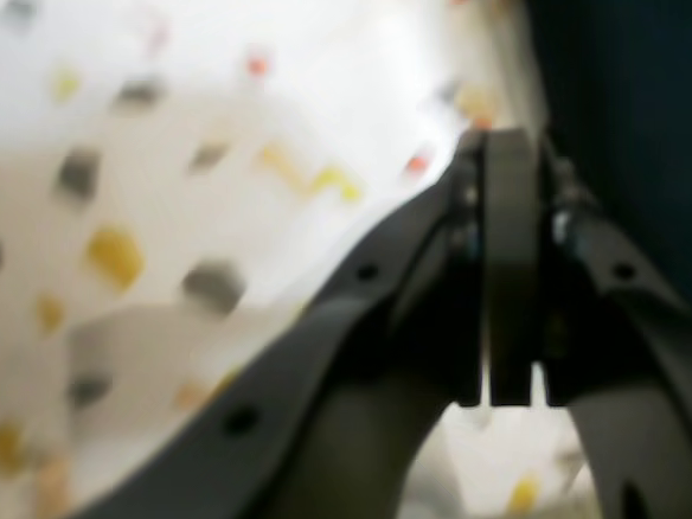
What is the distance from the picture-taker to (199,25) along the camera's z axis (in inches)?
6.17

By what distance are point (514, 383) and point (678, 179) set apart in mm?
97

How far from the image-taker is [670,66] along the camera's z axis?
15.2 cm

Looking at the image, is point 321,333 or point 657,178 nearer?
point 321,333

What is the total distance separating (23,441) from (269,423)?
0.136 meters

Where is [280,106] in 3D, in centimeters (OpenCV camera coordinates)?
(-1.5, -3.7, 16.0)

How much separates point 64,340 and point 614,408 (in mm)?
138

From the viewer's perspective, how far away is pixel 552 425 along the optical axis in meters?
0.167

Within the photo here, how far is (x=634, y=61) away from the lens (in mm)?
152

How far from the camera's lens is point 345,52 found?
0.513ft

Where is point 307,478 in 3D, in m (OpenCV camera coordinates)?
(-0.003, 0.021, 0.067)

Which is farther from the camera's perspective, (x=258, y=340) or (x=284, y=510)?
(x=258, y=340)

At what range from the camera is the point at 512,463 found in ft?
0.554

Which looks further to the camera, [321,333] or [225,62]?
[225,62]

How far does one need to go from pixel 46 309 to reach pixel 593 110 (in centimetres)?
14.2

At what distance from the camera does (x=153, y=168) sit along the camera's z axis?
0.543ft

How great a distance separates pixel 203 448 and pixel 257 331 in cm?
10.7

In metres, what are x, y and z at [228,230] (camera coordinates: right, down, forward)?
(-0.027, -0.007, 0.168)

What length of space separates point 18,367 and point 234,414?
0.413ft

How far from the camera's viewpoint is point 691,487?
0.192 feet

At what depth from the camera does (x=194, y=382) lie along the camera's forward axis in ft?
0.582
